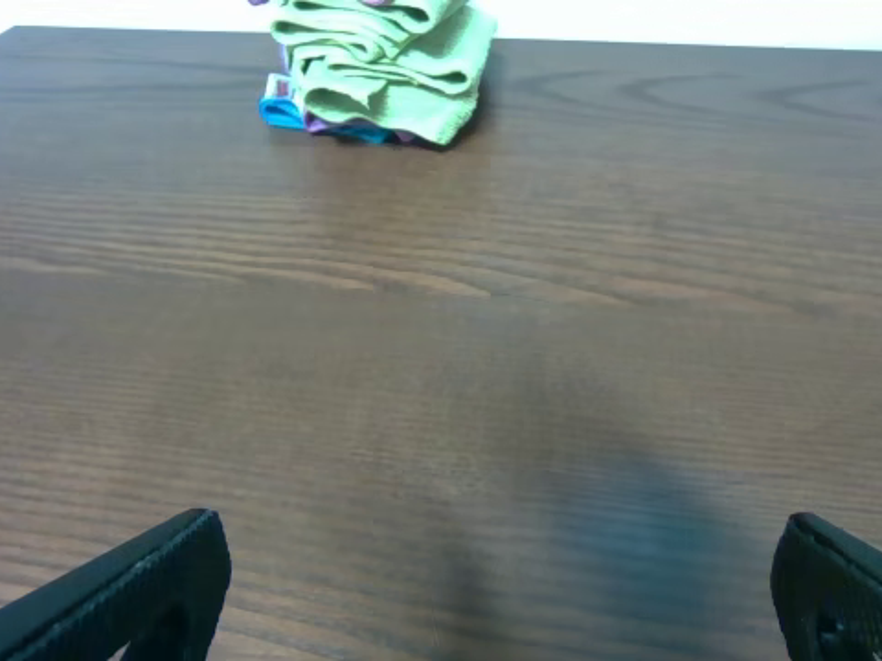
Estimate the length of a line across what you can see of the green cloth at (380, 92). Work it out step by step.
True span ≈ 12.2 cm
Edge pixels: (304, 111), (481, 69)
Span in pixels = √((481 - 304)² + (111 - 69)²) = 182 px
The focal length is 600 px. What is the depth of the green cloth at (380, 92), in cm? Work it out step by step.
Depth = focal length × true span / span in pixels = 600 × 12.2 / 182 = 40.2 cm
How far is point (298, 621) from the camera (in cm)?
20.8
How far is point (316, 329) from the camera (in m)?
0.304
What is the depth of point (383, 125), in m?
0.401
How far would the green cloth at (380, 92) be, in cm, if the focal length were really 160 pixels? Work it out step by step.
Depth = focal length × true span / span in pixels = 160 × 12.2 / 182 = 10.7 cm
